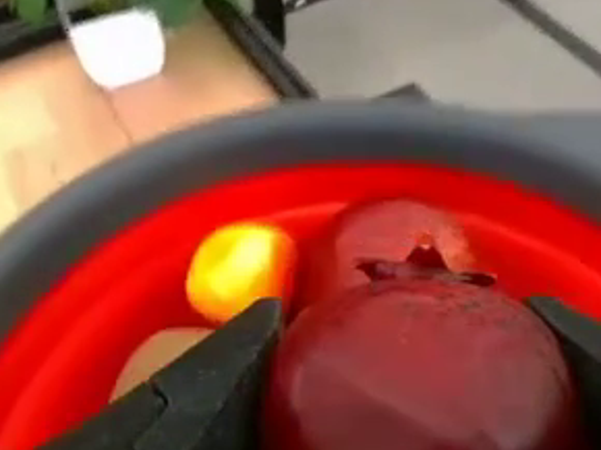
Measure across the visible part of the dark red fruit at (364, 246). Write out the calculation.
Physical span ~ 3.9 cm
Endpoints: (306, 259), (460, 227)
Span in the image = sqrt((460 - 306)**2 + (259 - 227)**2) = 157 px
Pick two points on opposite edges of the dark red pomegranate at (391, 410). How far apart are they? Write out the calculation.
Physical span ~ 3.8 cm
Endpoints: (264, 410), (575, 410)
Span in the image = 575 - 264 = 311 px
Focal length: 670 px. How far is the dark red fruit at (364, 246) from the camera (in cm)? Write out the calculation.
Distance from the camera = focal length * physical span / span in the image = 670 * 3.9 / 157 = 16.6 cm
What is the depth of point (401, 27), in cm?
210.6
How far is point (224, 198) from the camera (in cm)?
18.7
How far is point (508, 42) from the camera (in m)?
2.032
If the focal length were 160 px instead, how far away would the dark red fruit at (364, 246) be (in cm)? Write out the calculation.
Distance from the camera = focal length * physical span / span in the image = 160 * 3.9 / 157 = 4.0 cm
